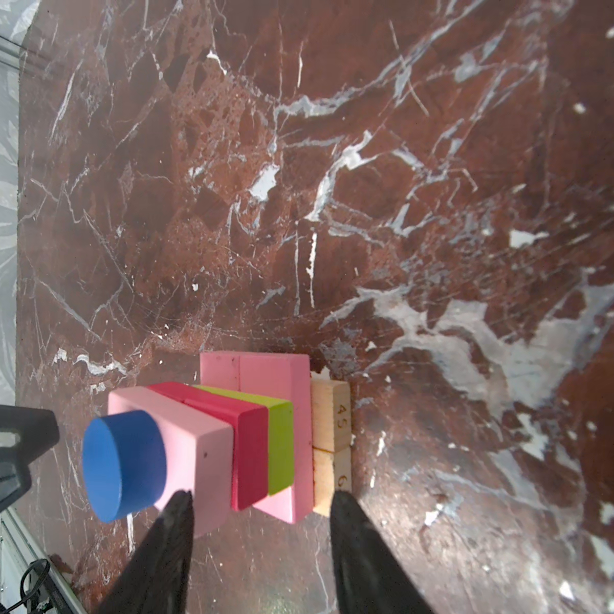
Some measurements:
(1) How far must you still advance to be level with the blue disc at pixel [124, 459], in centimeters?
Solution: 1.2 centimeters.
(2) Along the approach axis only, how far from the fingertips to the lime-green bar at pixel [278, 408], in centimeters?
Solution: 3.7 centimeters.
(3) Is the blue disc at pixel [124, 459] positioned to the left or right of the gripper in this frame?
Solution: Left.
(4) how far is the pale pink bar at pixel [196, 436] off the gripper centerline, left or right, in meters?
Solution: 0.017 meters to the left.
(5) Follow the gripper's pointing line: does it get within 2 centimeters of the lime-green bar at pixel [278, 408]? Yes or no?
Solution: Yes.
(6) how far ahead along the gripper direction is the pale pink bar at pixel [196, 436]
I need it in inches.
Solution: 0.6 inches.
